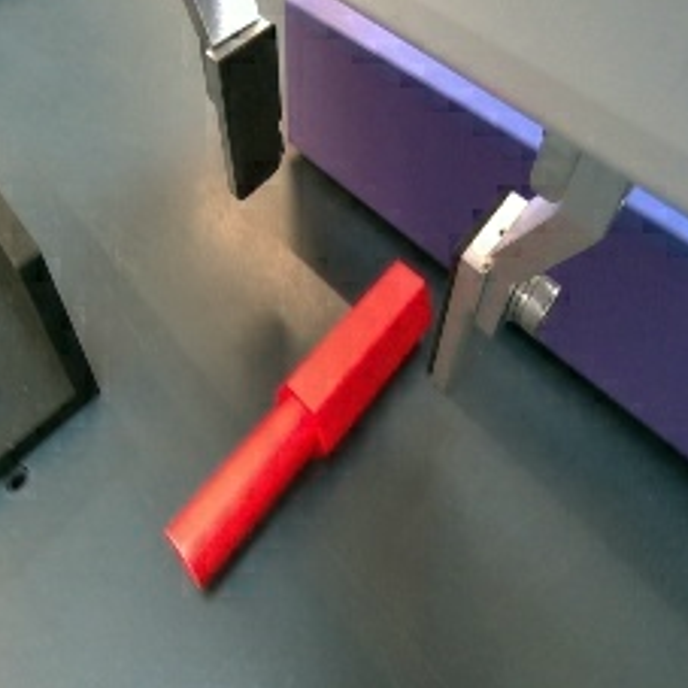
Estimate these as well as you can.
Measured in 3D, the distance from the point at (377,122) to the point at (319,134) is 35 millimetres.
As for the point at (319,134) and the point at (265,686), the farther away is the point at (319,134).
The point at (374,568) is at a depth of 134 millimetres.
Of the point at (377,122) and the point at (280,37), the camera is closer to the point at (377,122).
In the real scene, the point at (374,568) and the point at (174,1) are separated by 297 millimetres, point to point.
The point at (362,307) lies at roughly 154 millimetres from the camera.
